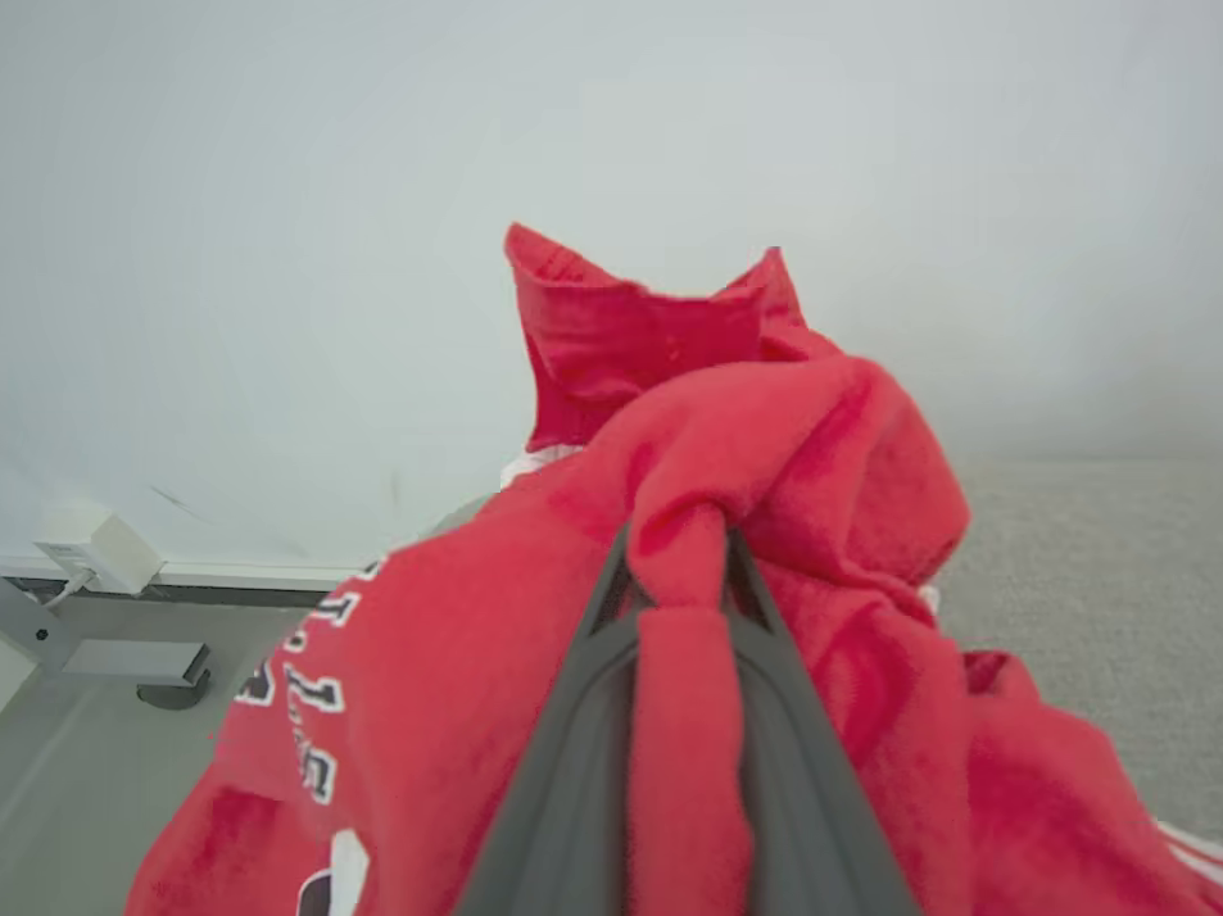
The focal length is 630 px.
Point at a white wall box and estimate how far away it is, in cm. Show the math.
Pixel: (99, 545)
Endpoints: (52, 512), (141, 593)
Apparent span = sqrt((141 - 52)**2 + (593 - 512)**2) = 120 px
True span ~ 13.4 cm
Distance from the camera = focal length * true span / apparent span = 630 * 13.4 / 120 = 70.3 cm
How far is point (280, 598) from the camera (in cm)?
75.3
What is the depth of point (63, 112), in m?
0.385
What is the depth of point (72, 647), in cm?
71.9
